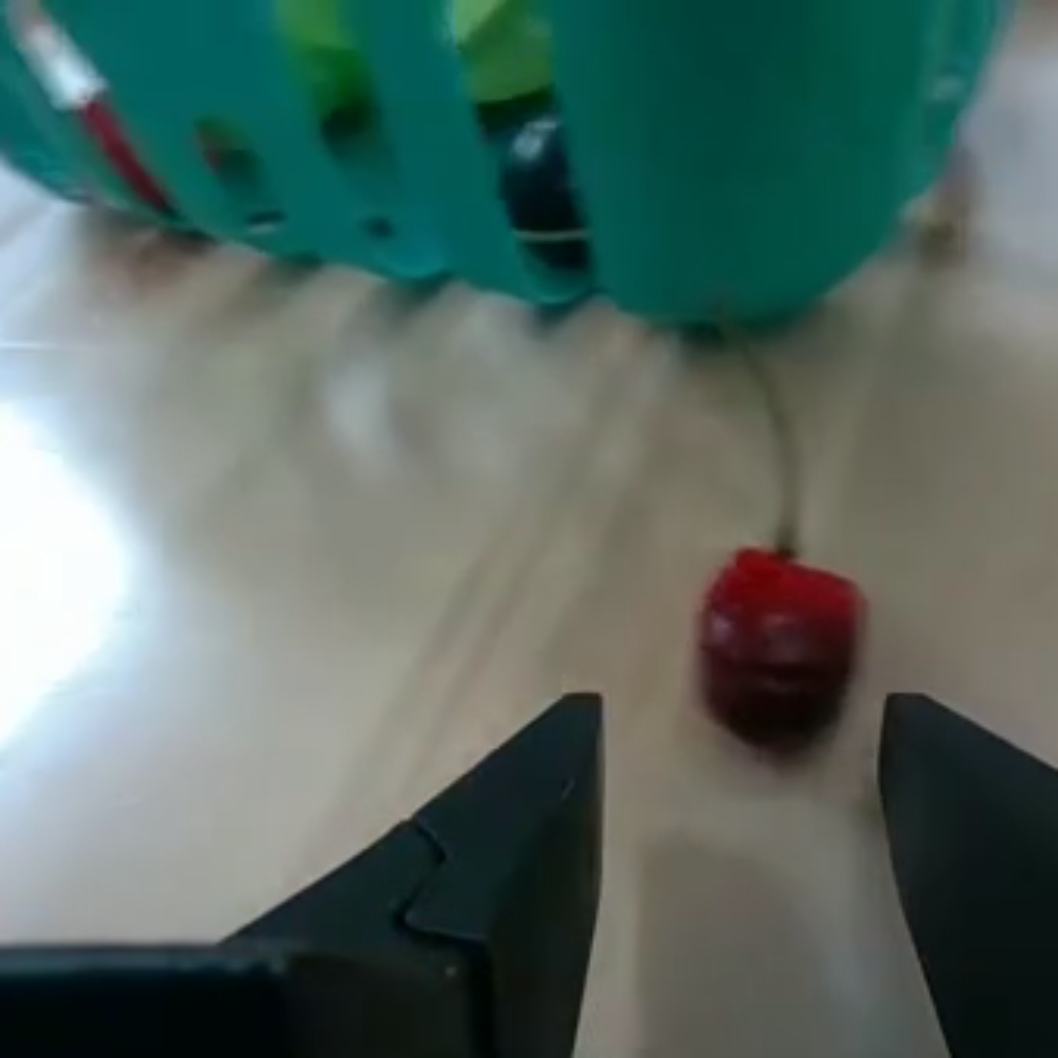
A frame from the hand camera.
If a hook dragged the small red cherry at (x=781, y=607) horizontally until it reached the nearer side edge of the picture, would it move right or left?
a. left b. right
b

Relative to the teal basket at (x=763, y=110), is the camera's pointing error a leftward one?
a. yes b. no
a

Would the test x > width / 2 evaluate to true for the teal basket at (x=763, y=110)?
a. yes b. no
a

